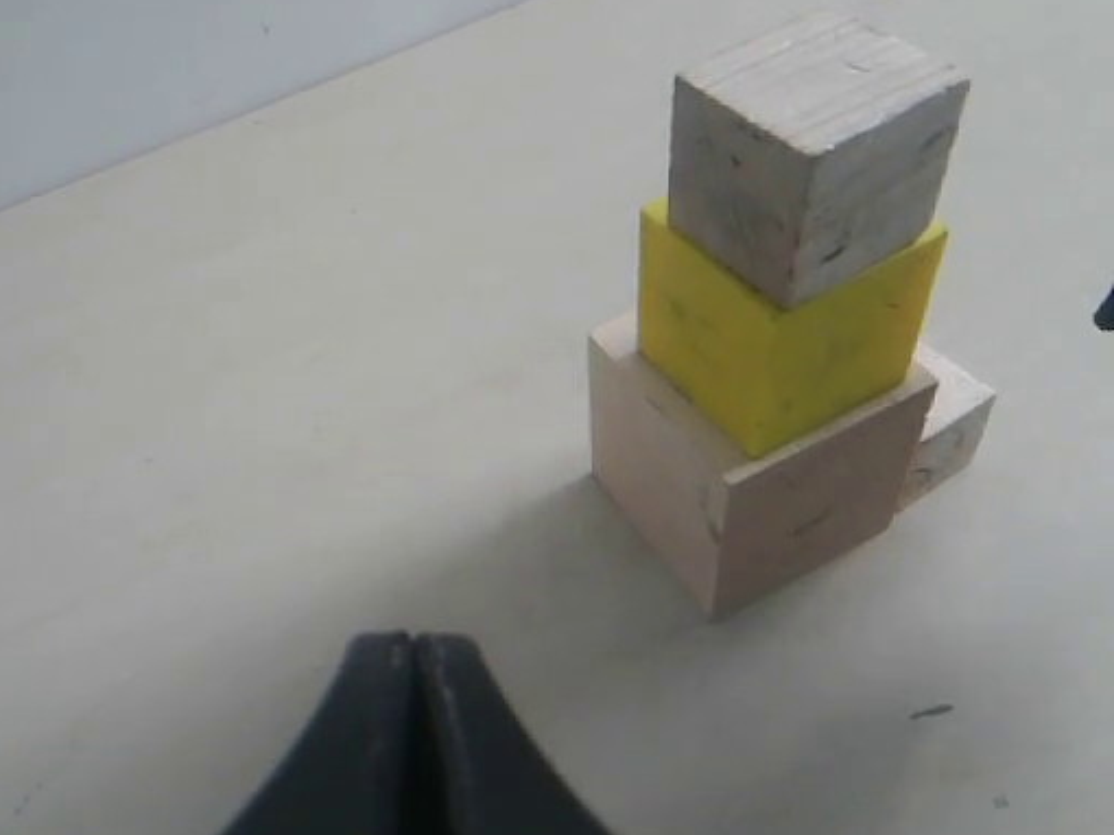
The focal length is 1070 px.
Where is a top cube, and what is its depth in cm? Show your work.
Pixel: (815, 132)
Endpoints: (676, 93), (931, 217)
Apparent span = √((931 − 676)² + (217 − 93)²) = 284 px
Actual span ≈ 7.3 cm
Depth = focal length × actual span ÷ apparent span = 1070 × 7.3 ÷ 284 = 27.5 cm
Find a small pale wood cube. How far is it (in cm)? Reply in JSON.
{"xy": [732, 521], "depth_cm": 34.1}
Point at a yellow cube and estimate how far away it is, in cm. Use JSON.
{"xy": [772, 372], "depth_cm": 29.9}
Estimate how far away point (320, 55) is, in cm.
64.2
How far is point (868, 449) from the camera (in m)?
0.35
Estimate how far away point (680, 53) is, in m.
0.62
